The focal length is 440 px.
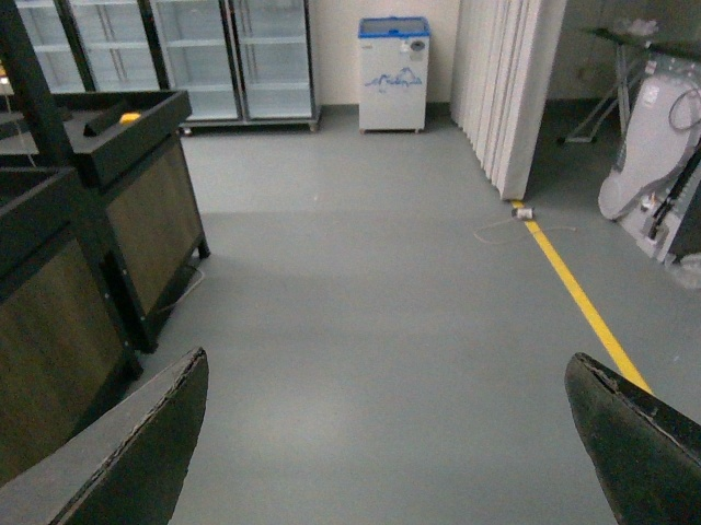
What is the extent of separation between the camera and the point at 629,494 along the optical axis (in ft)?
0.263

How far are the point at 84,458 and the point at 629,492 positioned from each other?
3.70 inches

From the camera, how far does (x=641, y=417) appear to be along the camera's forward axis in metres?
0.076

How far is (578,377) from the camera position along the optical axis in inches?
3.72

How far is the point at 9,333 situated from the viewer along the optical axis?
87.1 centimetres

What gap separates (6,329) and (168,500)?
3.368 feet

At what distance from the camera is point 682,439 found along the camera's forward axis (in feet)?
0.230

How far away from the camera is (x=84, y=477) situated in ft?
0.203

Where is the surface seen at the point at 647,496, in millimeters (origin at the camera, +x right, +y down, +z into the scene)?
(52, 40, 76)

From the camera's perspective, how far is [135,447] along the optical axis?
0.070 metres

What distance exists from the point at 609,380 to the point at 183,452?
0.282 ft

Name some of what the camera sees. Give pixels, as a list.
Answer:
- freezer (395, 95)

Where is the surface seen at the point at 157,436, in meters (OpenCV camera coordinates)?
(-0.034, 0.030, 0.077)

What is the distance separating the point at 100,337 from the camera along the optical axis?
45.47 inches
